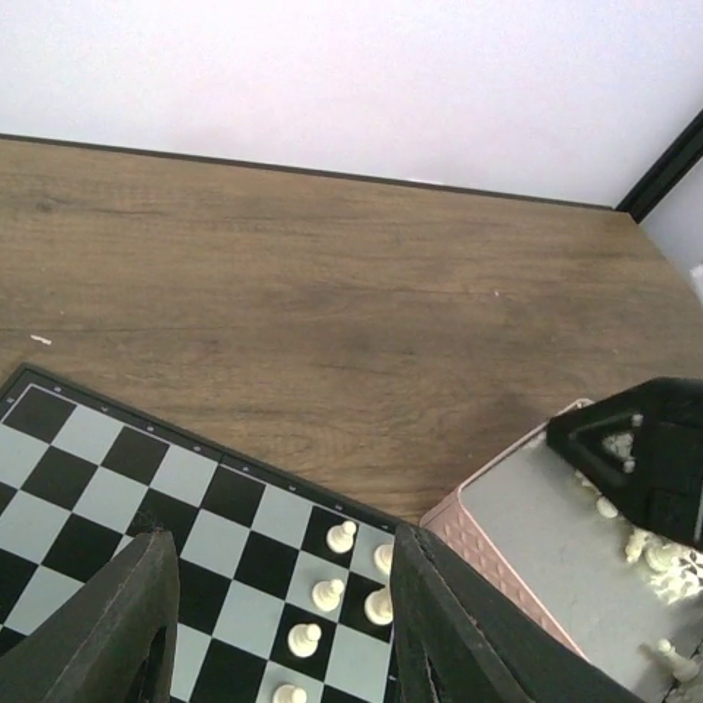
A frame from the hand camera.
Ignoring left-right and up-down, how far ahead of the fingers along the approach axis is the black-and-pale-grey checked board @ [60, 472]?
0.197 m
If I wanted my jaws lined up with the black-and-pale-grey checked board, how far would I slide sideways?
Left by 0.128 m
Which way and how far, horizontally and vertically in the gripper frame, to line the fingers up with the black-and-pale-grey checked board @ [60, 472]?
Left by 0.128 m / down by 0.126 m
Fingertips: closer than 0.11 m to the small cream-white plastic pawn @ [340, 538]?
No
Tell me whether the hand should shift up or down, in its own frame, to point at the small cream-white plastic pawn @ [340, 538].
Down
